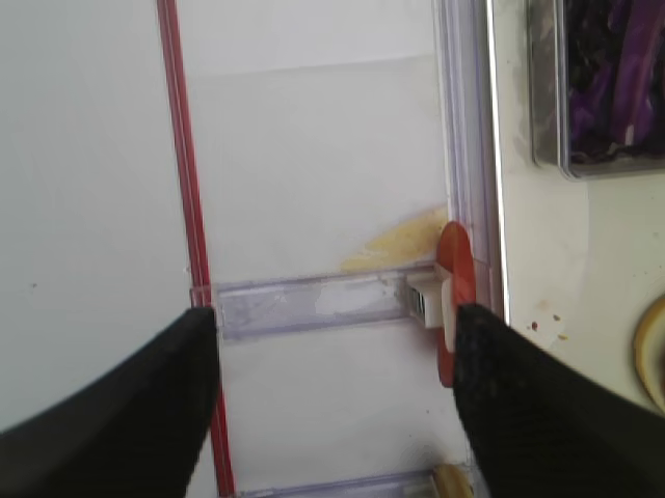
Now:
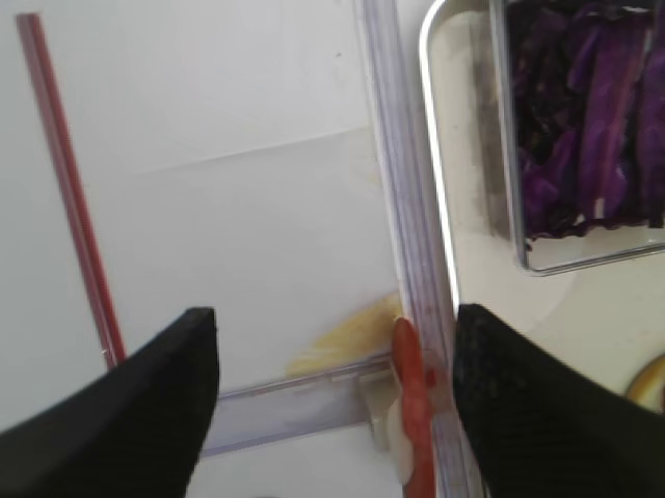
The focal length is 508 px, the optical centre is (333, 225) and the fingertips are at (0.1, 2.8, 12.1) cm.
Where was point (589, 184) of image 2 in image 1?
[622, 111]
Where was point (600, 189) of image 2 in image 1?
[631, 116]
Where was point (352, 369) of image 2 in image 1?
[400, 270]
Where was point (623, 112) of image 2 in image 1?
[653, 51]
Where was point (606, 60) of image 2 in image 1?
[640, 6]
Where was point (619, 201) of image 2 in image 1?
[647, 130]
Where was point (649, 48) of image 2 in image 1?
out of view
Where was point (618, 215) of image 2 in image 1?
[645, 143]
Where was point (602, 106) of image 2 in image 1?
[636, 43]
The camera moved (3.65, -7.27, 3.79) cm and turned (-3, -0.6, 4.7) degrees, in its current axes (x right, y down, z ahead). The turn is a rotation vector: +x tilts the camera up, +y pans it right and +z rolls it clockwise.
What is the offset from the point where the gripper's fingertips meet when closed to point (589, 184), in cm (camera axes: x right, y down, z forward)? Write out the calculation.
Match in image 1: (622, 111)
Lens distortion: small
With the camera's turn undone = (622, 111) rotated by (3, 0.6, -4.7) degrees = (622, 58)
Parallax in y = 58 − 184 = -126 px
Pixels from centre = 58 − 225 = -167 px
Depth = (focal length × move down − pixels from centre × move ahead) ÷ parallax = (508 × (-7.27) − (-167) × 3.79) ÷ (-126) = (-3693.16 − (-632.93)) ÷ (-126) = -3060.23 ÷ (-126) = 24.3 cm
Right of the camera ≈ 12.1 cm
Down from the camera ≈ -2.0 cm
Offset = (right, down, depth) − fingertips = (12.1, -2.0, 24.3) − (0.1, 2.8, 12.1) = (12.0, -4.8, 12.2) cm
Is that point where the fingertips would close? no
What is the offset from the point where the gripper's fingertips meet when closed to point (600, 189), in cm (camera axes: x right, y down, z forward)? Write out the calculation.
Match in image 1: (631, 116)
Lens distortion: small
With the camera's turn undone = (631, 116) rotated by (3, 0.6, -4.7) degrees = (631, 62)
Parallax in y = 62 − 189 = -127 px
Pixels from centre = 62 − 225 = -163 px
Depth = (focal length × move down − pixels from centre × move ahead) ÷ parallax = (508 × (-7.27) − (-163) × 3.79) ÷ (-127) = (-3693.16 − (-617.77)) ÷ (-127) = -3075.39 ÷ (-127) = 24.2 cm
Right of the camera = (x − centre x) × depth ÷ focal length = (600 − 333) × 24.2 ÷ 508 = 12.7 cm
Down from the camera = (y − centre y) × depth ÷ focal length = (189 − 225) × 24.2 ÷ 508 = -1.7 cm
Offset = (right, down, depth) − fingertips = (12.7, -1.7, 24.2) − (0.1, 2.8, 12.1) = (12.6, -4.5, 12.1) cm
Is that point where the fingertips would close? no
